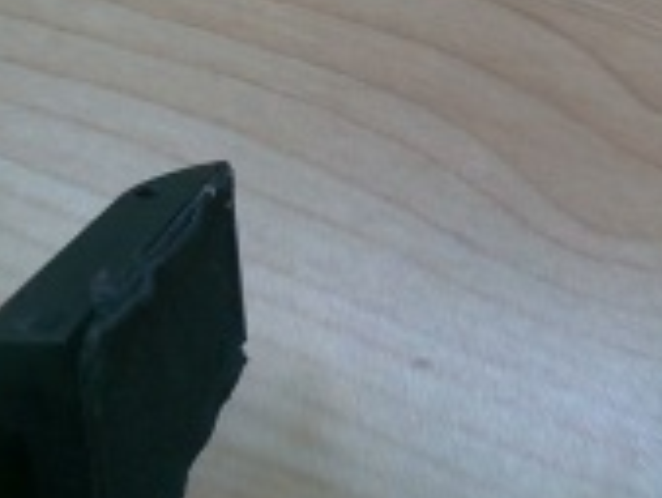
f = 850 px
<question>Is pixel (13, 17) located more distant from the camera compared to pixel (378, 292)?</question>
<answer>Yes.</answer>
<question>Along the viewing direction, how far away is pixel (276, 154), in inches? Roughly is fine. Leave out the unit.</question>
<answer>6</answer>
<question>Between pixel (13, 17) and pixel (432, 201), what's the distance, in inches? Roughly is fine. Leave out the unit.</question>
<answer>3</answer>
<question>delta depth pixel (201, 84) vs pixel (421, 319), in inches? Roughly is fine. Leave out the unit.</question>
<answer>1</answer>
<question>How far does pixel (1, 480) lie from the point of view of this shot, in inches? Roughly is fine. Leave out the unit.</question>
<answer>3</answer>
